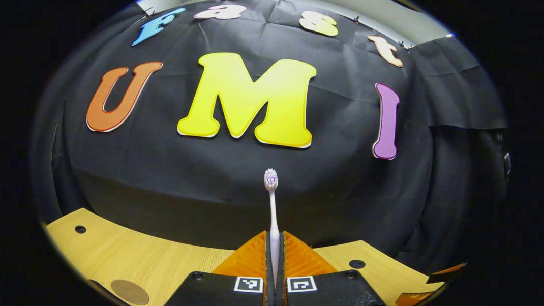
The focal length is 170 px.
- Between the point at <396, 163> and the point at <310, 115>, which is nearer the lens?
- The point at <310, 115>
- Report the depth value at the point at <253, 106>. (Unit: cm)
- 41.1cm
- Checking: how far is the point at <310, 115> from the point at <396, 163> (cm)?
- 43.7cm
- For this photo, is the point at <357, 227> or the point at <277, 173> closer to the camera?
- The point at <277, 173>
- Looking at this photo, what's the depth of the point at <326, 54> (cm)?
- 46.4cm
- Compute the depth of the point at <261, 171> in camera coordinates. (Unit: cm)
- 41.3cm
